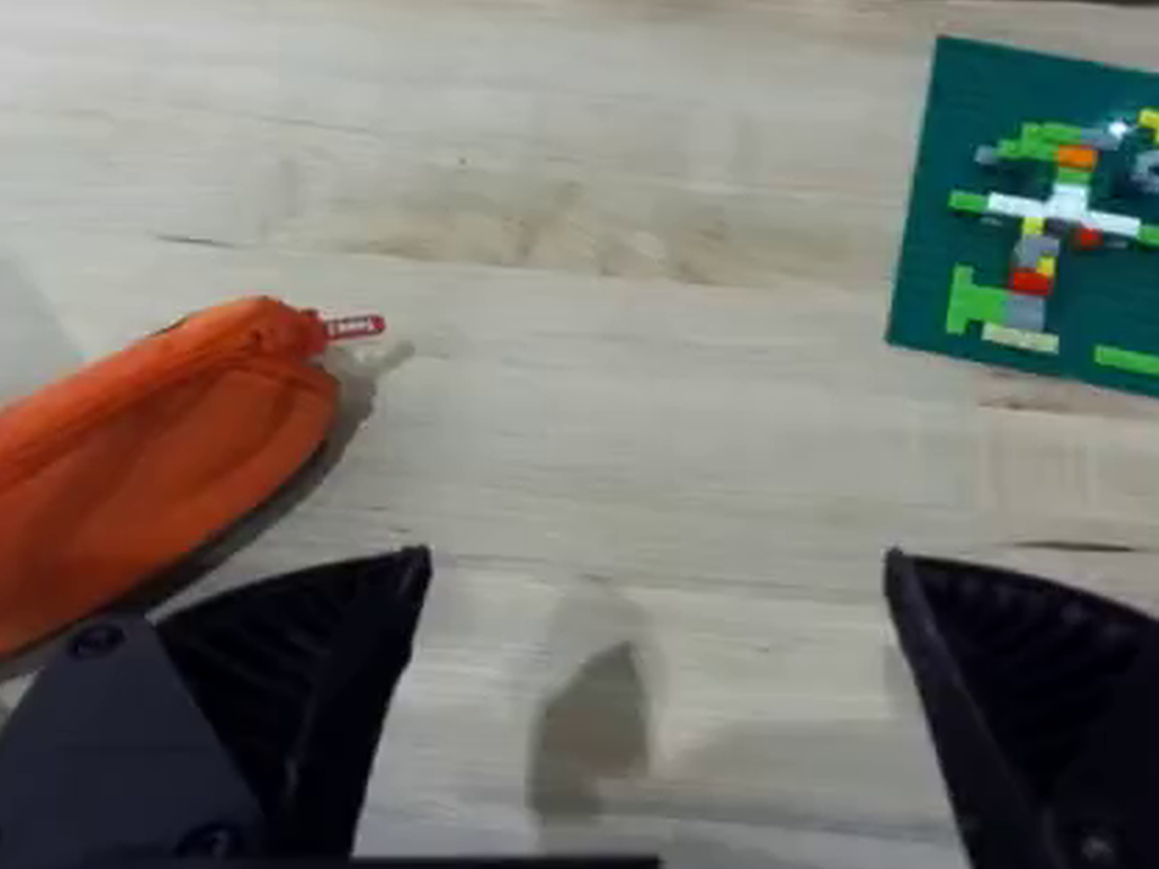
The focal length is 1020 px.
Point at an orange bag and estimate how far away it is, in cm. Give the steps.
Location: (93, 483)
Edge pixels: (5, 407), (118, 595)
Apparent size = sqrt((118 - 5)^2 + (595 - 407)^2) = 219 px
True size: about 8.1 cm
Depth = focal length * true size / apparent size = 1020 * 8.1 / 219 = 37.7 cm
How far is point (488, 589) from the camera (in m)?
0.420
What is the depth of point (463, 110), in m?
0.478
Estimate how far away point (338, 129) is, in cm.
47.6
